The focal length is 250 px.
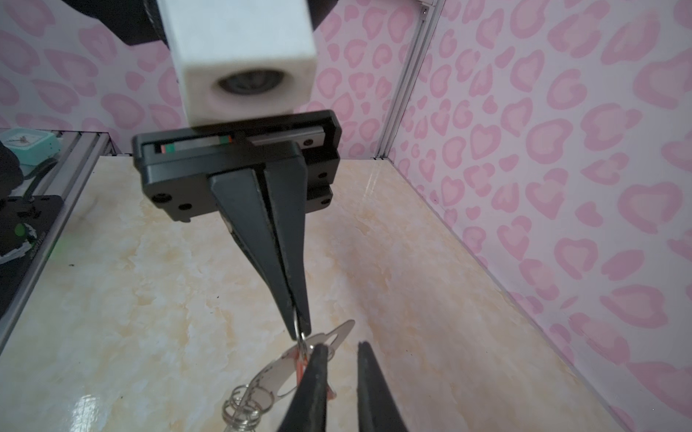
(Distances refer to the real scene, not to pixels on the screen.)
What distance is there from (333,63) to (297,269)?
0.653m

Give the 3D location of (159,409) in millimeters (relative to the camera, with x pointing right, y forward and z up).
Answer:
(-190, 248, -185)

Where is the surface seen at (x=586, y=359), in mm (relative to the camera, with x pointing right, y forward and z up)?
(398, 414, -222)

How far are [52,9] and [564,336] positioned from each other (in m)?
1.030

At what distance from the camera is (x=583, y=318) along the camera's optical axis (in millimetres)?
414

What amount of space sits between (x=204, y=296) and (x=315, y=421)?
34.4cm

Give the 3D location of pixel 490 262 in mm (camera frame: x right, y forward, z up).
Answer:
(317, 548, -96)

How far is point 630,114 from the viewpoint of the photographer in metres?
0.357

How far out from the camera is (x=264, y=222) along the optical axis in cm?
11.5

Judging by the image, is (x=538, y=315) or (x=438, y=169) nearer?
(x=538, y=315)

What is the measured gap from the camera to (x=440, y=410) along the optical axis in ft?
1.028

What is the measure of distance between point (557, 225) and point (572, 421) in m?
0.272

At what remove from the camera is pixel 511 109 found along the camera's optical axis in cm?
49.4

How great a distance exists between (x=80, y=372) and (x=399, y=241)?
48.5 cm

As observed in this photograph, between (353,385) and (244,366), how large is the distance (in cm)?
13.4

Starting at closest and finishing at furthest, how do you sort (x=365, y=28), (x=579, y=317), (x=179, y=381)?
(x=179, y=381) → (x=579, y=317) → (x=365, y=28)

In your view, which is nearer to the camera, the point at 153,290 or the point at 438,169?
the point at 153,290

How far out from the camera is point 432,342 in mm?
377

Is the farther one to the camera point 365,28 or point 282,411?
point 365,28

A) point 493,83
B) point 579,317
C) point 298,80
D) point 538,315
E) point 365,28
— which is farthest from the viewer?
point 365,28

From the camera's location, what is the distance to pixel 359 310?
0.385 m

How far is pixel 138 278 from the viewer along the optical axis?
13.22 inches

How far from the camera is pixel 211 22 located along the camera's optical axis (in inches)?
2.02
